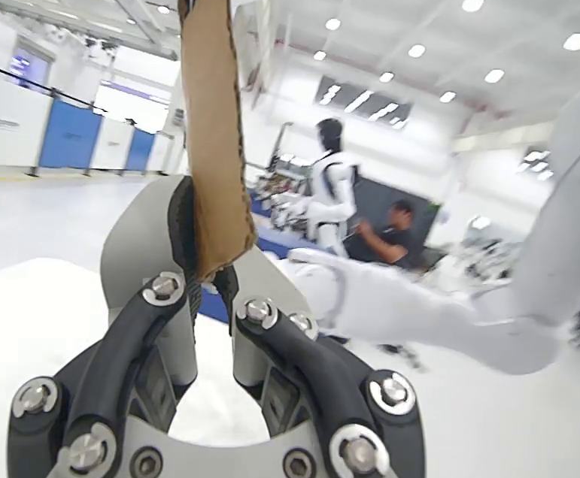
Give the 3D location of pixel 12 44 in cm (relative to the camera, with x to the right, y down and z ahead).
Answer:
(-501.7, -356.5, 546.0)

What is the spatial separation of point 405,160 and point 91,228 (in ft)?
22.458

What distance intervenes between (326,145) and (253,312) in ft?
8.644

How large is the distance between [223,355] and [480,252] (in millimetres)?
8320

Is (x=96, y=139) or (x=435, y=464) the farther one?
(x=96, y=139)

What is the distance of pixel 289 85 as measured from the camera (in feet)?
26.410

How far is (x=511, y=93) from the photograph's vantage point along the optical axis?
7.605 metres

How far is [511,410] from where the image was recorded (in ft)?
9.082

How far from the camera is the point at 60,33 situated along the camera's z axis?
19.429 ft

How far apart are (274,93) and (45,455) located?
8.687m

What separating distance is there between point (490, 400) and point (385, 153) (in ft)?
20.249

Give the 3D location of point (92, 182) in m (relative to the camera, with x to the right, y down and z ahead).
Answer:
(-2.970, -0.849, 4.986)

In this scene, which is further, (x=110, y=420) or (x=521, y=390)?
(x=521, y=390)

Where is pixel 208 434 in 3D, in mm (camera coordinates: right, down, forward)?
(-99, 241, 443)

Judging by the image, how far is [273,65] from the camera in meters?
8.075

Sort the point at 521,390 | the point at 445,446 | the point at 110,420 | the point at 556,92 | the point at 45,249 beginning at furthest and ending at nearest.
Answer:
the point at 556,92, the point at 521,390, the point at 45,249, the point at 445,446, the point at 110,420

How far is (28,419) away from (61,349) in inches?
19.29

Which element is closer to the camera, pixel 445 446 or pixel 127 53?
pixel 445 446

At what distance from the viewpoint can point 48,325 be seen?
1.620 feet

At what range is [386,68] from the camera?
7915mm

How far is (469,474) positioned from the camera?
182.6 centimetres

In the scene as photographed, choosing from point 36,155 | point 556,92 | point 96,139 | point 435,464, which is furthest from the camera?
point 556,92

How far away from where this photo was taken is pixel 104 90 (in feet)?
21.830
